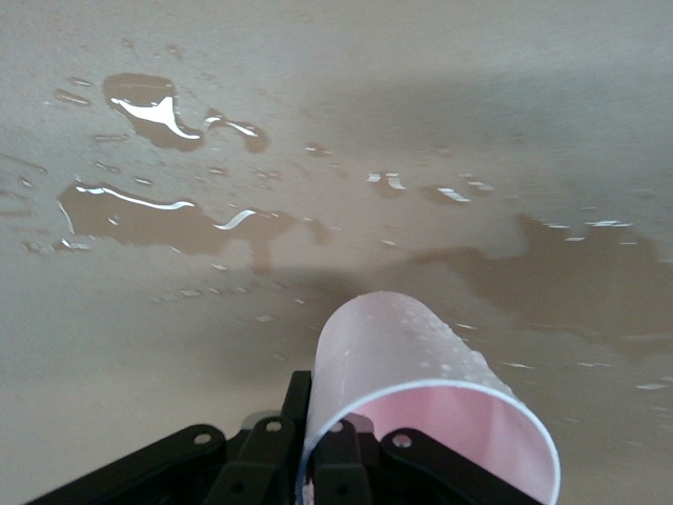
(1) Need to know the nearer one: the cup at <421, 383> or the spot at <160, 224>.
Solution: cup at <421, 383>
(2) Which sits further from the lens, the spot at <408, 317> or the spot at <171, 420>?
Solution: spot at <171, 420>
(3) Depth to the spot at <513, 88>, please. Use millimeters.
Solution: 200
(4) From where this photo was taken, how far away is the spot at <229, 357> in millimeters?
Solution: 249
